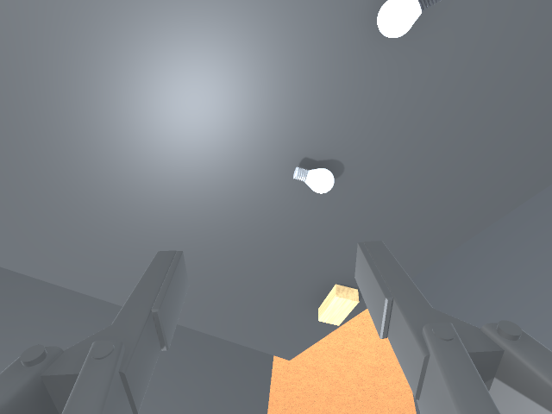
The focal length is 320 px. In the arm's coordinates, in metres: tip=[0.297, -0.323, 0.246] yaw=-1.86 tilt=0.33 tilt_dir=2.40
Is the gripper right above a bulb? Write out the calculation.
Bulb: at (400, 15)
Going straight down, the gripper lands at: (299, 71)
Error right in the picture ≈ 0.063 m
Error up in the picture ≈ 0.044 m
Picture right, in the arm's axes = (cos(yaw), sin(yaw)) = (cos(-1.86), sin(-1.86)) = (-0.285, -0.958)
Picture up, in the arm's axes = (-sin(yaw), cos(yaw)) = (0.958, -0.285)
Move = error right × picture right + error up × picture up = 0.063 × (-0.285, -0.958) + 0.044 × (0.958, -0.285) = (0.024, -0.073) m
New position = tip + move = (0.297, -0.323) + (0.024, -0.073) = (0.321, -0.396) m
Distance to move = √(0.024² + (-0.073)²) = 0.077 m
Lined up (within 0.02 m)? 0.077 ≥ 0.02, so no
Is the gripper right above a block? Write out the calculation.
Block: at (338, 304)
Going straight down, the gripper lands at: (299, 71)
Error right in the picture ≈ 0.061 m
Error up in the picture ≈ -0.298 m
Picture right, in the arm's axes = (cos(yaw), sin(yaw)) = (cos(-1.86), sin(-1.86)) = (-0.285, -0.958)
Picture up, in the arm's axes = (-sin(yaw), cos(yaw)) = (0.958, -0.285)
Move = error right × picture right + error up × picture up = 0.061 × (-0.285, -0.958) + (-0.298) × (0.958, -0.285) = (-0.303, 0.026) m
New position = tip + move = (0.297, -0.323) + (-0.303, 0.026) = (-0.006, -0.297) m
Distance to move = √((-0.303)² + 0.026²) = 0.304 m
Lined up (within 0.02 m)? 0.304 ≥ 0.02, so no
